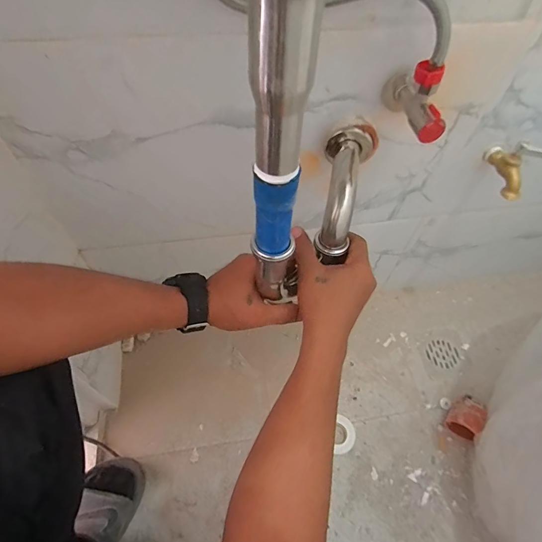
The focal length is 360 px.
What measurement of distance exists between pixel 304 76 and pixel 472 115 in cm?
36.3

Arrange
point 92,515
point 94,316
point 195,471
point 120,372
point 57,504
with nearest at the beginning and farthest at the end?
point 94,316
point 57,504
point 92,515
point 195,471
point 120,372

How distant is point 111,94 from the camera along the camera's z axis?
37.3 centimetres

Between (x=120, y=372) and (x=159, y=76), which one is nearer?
(x=159, y=76)

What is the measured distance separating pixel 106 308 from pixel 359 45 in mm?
359

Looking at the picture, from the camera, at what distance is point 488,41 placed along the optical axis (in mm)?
382

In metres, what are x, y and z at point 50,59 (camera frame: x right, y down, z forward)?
(-0.210, -0.202, 0.340)

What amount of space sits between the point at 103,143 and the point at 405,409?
68.2 centimetres

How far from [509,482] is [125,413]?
635mm

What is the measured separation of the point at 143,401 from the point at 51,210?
0.402m

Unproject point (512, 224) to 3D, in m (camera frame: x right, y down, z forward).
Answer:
(0.466, -0.090, 0.687)

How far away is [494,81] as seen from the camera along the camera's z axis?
426 millimetres

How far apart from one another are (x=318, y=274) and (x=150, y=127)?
25.5cm

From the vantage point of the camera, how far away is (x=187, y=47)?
34.1 centimetres

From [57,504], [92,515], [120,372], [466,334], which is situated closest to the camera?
[57,504]

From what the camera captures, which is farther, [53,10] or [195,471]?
[195,471]

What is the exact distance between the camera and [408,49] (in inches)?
14.90

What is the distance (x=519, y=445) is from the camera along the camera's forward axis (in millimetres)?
471

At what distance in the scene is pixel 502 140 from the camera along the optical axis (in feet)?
1.662

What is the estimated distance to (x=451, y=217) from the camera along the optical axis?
2.112 feet

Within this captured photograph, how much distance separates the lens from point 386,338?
77.7cm

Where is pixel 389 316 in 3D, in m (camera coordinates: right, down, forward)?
(0.266, 0.104, 0.803)

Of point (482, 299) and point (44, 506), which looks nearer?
point (44, 506)
